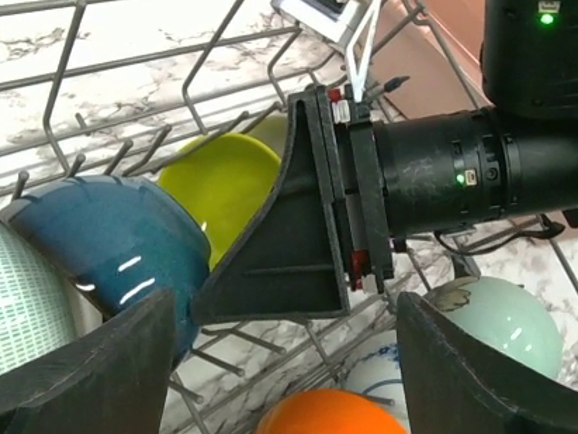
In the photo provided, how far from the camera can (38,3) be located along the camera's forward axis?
0.271 metres

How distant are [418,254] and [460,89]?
16.8 centimetres

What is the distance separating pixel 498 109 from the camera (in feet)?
0.816

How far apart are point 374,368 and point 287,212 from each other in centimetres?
17.1

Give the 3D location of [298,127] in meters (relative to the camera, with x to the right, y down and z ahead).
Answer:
(0.004, -0.037, 0.231)

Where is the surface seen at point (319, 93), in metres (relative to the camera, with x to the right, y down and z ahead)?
(0.013, -0.050, 0.224)

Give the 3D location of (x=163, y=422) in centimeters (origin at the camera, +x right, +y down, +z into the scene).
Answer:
(-8.7, 14.2, 38.1)

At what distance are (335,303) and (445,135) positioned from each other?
0.297 ft

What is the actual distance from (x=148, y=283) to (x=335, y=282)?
8.6cm

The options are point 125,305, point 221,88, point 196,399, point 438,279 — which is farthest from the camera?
point 438,279

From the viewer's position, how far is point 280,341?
0.447m

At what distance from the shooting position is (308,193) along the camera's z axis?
0.239 meters

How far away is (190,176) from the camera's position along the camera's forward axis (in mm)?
393

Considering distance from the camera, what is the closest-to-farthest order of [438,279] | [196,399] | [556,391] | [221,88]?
1. [556,391]
2. [196,399]
3. [221,88]
4. [438,279]

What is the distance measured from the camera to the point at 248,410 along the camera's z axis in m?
0.413

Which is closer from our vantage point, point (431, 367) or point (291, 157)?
point (431, 367)

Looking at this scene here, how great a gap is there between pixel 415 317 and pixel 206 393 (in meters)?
0.313

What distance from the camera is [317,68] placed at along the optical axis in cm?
57.3

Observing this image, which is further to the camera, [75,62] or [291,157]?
[75,62]

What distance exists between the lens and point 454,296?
0.420 m

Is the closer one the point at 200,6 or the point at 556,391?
the point at 556,391

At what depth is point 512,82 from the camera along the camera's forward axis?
224mm

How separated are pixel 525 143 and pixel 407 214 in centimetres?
6.1
